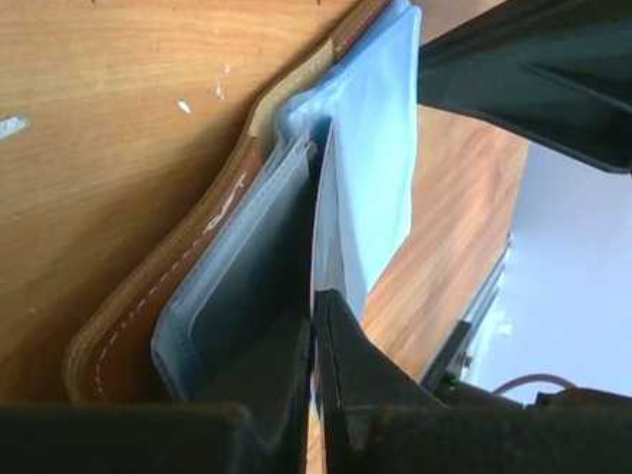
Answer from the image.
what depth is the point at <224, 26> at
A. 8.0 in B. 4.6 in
B. 4.6 in
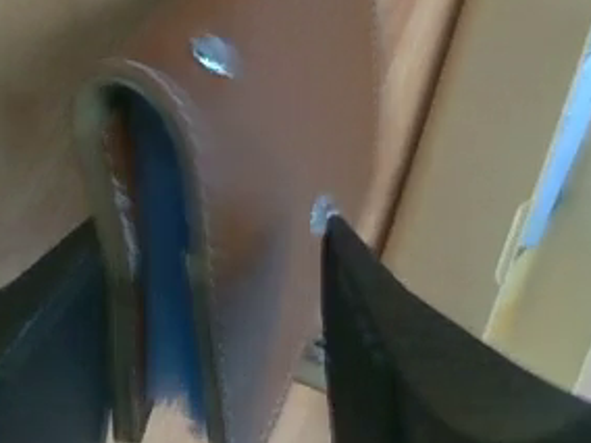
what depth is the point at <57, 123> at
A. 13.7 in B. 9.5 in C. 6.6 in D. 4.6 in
C. 6.6 in
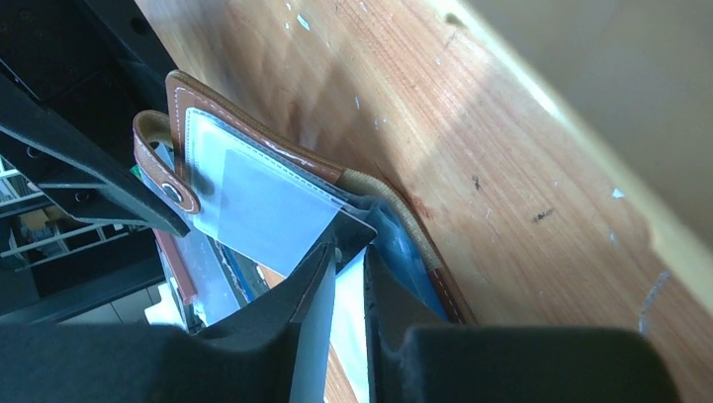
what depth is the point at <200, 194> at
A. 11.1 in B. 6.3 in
B. 6.3 in
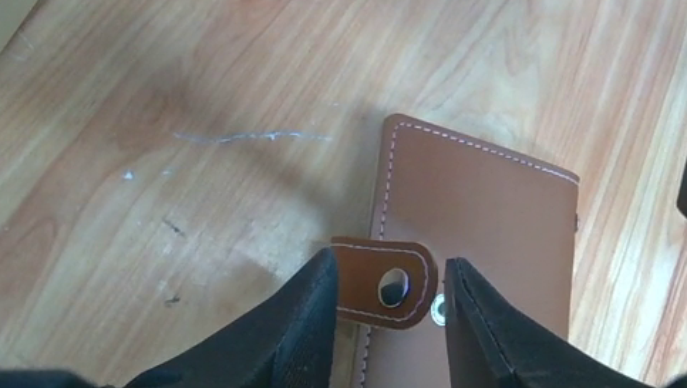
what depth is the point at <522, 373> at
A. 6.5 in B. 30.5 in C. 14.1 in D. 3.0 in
D. 3.0 in
